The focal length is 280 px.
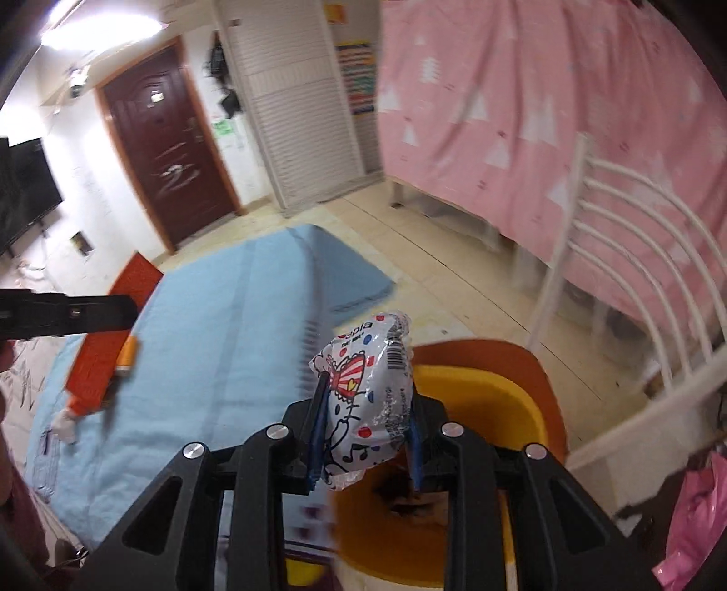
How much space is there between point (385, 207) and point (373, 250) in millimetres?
540

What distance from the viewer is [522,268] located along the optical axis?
1.093 metres

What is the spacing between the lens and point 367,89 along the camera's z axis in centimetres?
178.4

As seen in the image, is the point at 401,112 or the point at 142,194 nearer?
the point at 401,112

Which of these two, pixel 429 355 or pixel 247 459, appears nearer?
pixel 247 459

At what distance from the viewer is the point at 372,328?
0.365 feet

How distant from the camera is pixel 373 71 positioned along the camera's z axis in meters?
1.691

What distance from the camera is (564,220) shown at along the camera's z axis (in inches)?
13.40

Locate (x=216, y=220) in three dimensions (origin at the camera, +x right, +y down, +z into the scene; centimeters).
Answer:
(-146.5, -88.0, 237.9)

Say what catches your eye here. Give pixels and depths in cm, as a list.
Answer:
- yellow bin [509,400]: 25.4 cm

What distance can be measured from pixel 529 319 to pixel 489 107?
95.6 centimetres

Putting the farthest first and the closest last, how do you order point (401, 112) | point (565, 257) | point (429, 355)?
point (401, 112) > point (429, 355) > point (565, 257)

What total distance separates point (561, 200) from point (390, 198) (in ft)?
4.197

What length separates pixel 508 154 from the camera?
93.3 cm

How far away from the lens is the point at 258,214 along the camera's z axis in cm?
235.2

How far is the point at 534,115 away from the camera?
0.741 metres

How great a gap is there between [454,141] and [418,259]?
0.661 m

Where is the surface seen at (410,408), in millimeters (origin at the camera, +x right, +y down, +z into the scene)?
(16, 34, 92)
